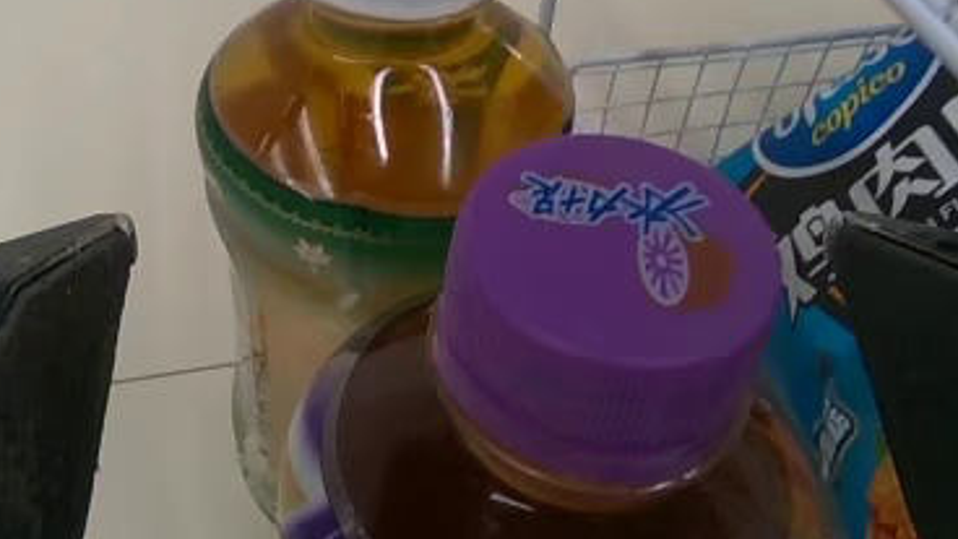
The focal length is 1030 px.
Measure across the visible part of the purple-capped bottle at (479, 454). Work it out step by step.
Physical size ≈ 5.5 cm
Edge pixels: (287, 454), (803, 454)
Apparent size = 803 - 287 = 516 px
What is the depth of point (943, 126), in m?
0.199
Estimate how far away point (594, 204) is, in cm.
8.8
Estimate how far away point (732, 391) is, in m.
0.082
